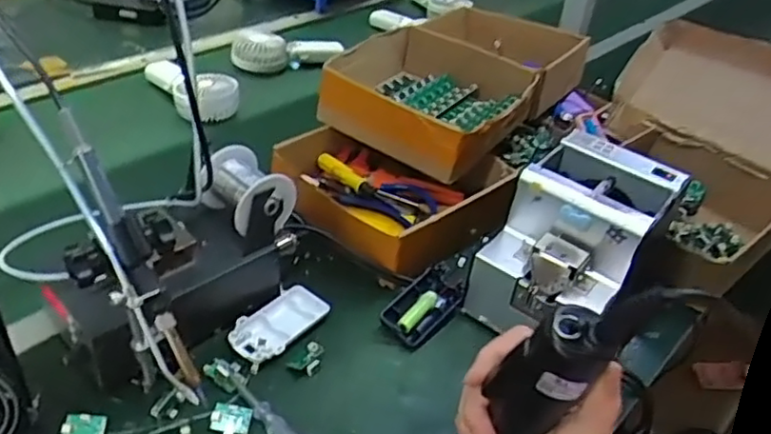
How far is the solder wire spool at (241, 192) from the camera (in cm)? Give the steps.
Opposite edges: (211, 156), (290, 215)
Actual span ≈ 8.9 cm
Apparent span = sqrt((290 - 211)^2 + (215 - 156)^2) = 99 px
Focal length ≈ 650 px
Distance = focal length * actual span / apparent span = 650 * 8.9 / 99 = 58.4 cm
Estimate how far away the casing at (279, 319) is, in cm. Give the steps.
Opposite edges: (235, 351), (321, 298)
Actual span ≈ 9.4 cm
Apparent span = sqrt((321 - 235)^2 + (351 - 298)^2) = 101 px
Distance = focal length * actual span / apparent span = 650 * 9.4 / 101 = 60.5 cm
